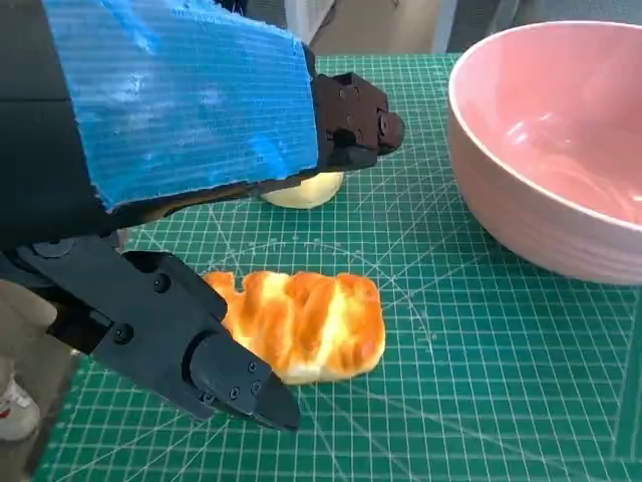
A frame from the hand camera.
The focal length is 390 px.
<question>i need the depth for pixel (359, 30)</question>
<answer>About 1708mm</answer>
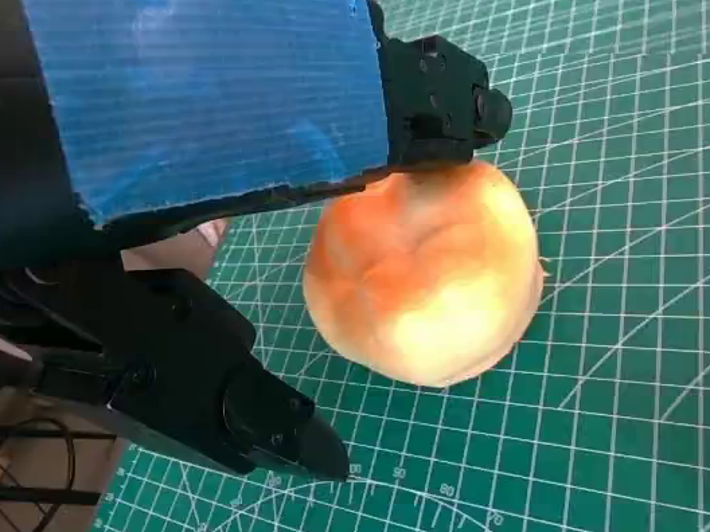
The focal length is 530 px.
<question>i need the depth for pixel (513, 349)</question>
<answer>About 160mm</answer>
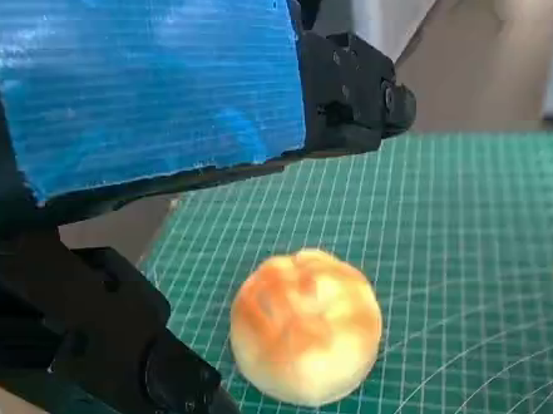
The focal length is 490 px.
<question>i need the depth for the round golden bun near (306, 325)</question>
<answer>About 214mm</answer>
